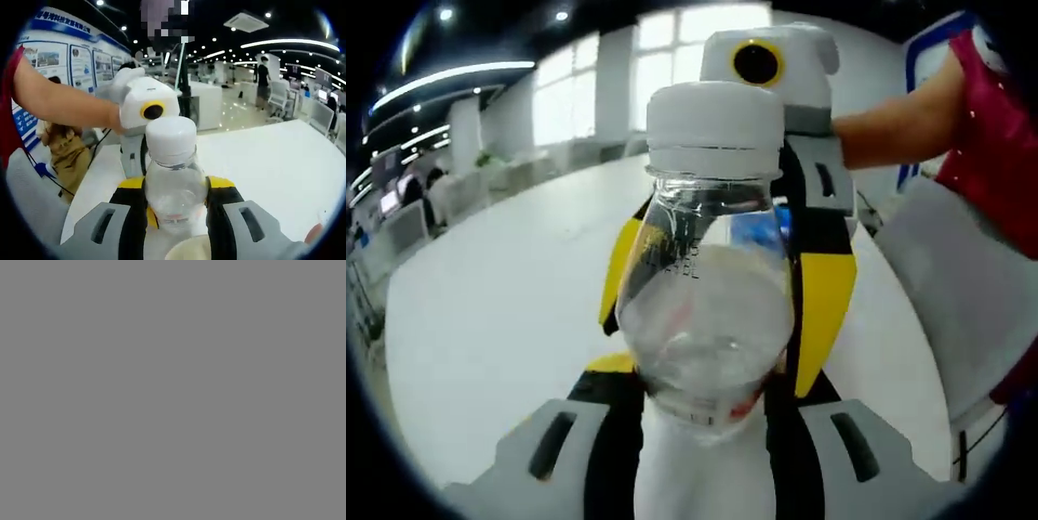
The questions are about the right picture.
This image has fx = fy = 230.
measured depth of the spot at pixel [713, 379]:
61 mm
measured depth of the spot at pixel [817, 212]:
89 mm
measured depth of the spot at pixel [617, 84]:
2305 mm
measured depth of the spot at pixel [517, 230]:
402 mm
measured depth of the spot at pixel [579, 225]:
421 mm
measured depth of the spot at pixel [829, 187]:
92 mm
